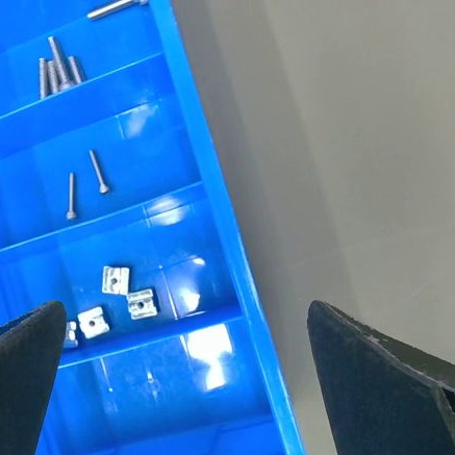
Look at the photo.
- In a sideways sweep starting at the far left edge of the camera view, does the gripper line up with the screw near 104,187 after or before its current spot?
- Before
- If you cut the photo in half but wanted to keep the screw near 104,187, which half would you keep, right or left?
- Left
